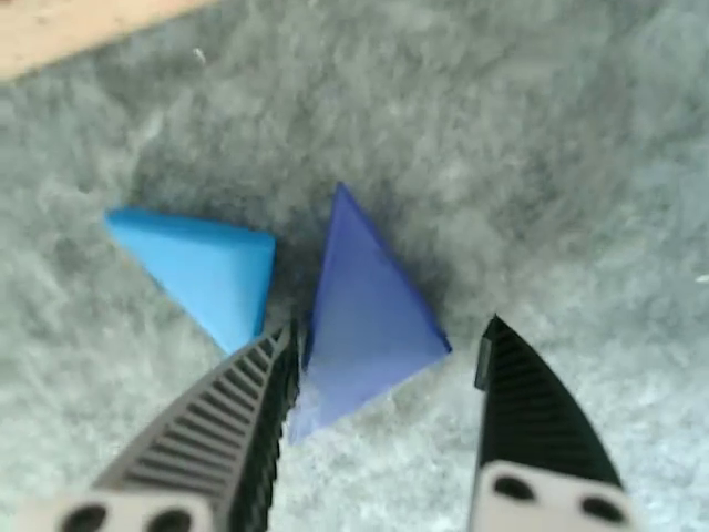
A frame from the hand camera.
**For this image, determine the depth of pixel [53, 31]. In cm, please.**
9.5 centimetres.

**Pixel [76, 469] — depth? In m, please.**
0.149 metres.

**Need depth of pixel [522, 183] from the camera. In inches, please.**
4.7 inches.

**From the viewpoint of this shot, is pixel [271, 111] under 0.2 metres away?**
Yes.

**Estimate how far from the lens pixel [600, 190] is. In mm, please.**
120 millimetres.

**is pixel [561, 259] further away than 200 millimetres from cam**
No.

